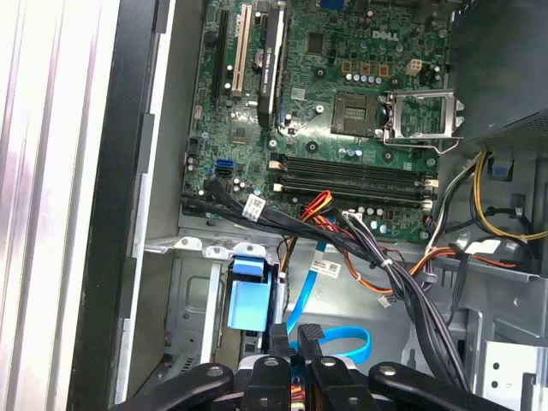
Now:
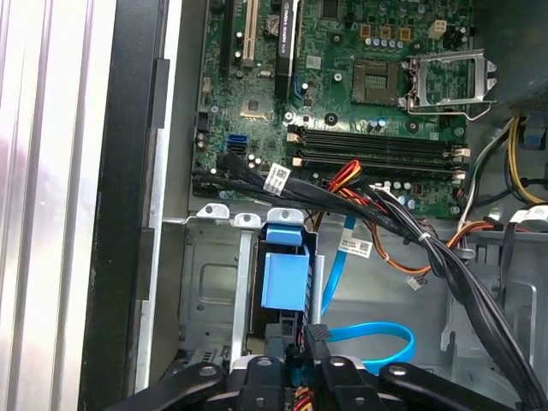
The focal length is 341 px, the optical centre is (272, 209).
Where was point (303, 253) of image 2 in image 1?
[266, 281]
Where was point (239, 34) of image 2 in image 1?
[229, 67]
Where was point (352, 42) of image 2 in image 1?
[334, 76]
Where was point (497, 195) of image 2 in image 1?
[465, 222]
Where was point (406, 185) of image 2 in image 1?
[378, 211]
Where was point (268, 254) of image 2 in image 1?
[235, 282]
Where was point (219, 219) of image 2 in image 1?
[193, 250]
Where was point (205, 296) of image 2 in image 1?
[190, 306]
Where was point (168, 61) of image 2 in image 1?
[153, 115]
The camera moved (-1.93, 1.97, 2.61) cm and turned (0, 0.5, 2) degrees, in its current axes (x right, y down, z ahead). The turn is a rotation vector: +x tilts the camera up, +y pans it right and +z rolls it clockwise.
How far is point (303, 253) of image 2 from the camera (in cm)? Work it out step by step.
Match in image 1: (266, 281)
Lens distortion: small
Without the rotation = (266, 281) rotated by (0, -0.5, -2) degrees = (266, 281)
Disparity in x = 266 - 303 = -37 px
Pixels from centre = 266 - 272 = -6 px
Depth = (focal length * move right - pixels from centre * move ahead) / disparity = (341 * (-1.93) - (-6) * 2.61) / (-37) = (-658.13 - (-15.66)) / (-37) = -642.47 / (-37) = 17.4 cm
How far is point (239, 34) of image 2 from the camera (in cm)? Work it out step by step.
Match in image 1: (229, 67)
Lens distortion: small
Without the rotation = (229, 67) rotated by (0, -0.5, -2) degrees = (221, 68)
Disparity in y = 68 - 34 = 34 px
Pixels from centre = 68 - 209 = -141 px
Depth = (focal length * move down - pixels from centre * move ahead) / disparity = (341 * 1.97 - (-141) * 2.61) / 34 = (671.77 - (-368.01)) / 34 = 1039.78 / 34 = 30.6 cm
